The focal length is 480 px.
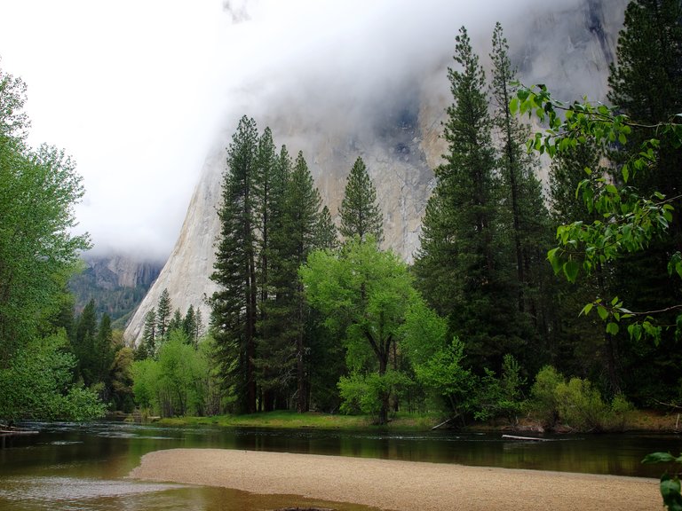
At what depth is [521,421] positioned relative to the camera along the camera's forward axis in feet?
89.4

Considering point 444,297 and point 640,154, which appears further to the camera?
point 444,297

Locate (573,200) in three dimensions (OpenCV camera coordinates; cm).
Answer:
(1339, -321, 2882)

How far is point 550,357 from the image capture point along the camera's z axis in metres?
30.5

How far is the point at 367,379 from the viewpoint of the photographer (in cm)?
3125

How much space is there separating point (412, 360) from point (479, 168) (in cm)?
1350

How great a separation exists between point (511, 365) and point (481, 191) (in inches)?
458

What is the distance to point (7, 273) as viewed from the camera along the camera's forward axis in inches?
770

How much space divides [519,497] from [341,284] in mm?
24436

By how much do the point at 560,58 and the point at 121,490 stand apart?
79973mm

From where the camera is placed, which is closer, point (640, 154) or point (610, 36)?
point (640, 154)

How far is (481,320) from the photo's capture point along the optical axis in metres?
29.7

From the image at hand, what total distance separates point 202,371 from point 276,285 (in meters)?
15.9

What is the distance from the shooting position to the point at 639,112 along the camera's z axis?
86.6ft

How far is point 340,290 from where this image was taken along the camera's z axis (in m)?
32.3

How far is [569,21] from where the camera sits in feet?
241

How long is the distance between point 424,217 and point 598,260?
45.5 m

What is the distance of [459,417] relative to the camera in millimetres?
29573

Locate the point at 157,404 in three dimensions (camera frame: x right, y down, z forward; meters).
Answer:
(-21.75, 17.63, 55.85)

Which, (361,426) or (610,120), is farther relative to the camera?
(361,426)

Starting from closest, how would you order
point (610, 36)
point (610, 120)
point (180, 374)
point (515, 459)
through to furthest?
point (610, 120), point (515, 459), point (180, 374), point (610, 36)

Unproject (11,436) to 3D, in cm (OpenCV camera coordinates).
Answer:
(-1713, 946, 2408)

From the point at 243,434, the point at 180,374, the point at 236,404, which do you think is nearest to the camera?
the point at 243,434
